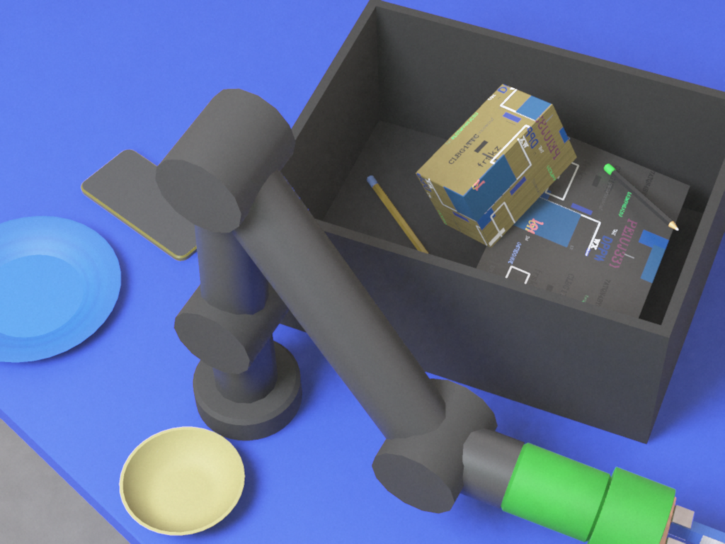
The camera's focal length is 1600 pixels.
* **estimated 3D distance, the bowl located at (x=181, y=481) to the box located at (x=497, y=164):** 0.4 m
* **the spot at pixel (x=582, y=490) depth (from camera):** 1.3 m
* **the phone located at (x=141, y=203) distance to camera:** 1.7 m
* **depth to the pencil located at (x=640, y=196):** 1.6 m
